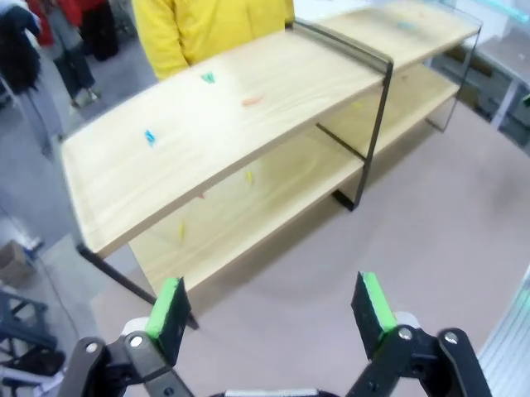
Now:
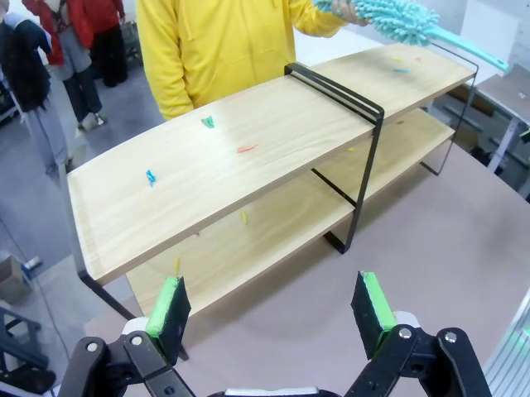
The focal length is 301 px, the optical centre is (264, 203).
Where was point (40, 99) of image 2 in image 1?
[31, 80]
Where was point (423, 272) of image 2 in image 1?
[433, 230]
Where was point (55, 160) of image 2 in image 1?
[50, 139]
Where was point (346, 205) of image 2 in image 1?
[355, 161]
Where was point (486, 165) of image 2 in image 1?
[489, 122]
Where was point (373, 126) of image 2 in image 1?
[382, 76]
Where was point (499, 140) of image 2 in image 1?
[500, 100]
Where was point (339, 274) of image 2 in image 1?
[349, 233]
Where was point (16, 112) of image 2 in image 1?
[8, 97]
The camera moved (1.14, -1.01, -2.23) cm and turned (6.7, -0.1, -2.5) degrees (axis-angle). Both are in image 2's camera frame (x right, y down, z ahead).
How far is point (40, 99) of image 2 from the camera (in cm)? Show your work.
Match in image 1: (31, 80)
Lens distortion: too large to triangulate
Estimated depth ≈ 177.9 cm
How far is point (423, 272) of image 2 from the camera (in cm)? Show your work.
Match in image 1: (433, 230)
Lens distortion: too large to triangulate
Estimated depth ≈ 59.7 cm
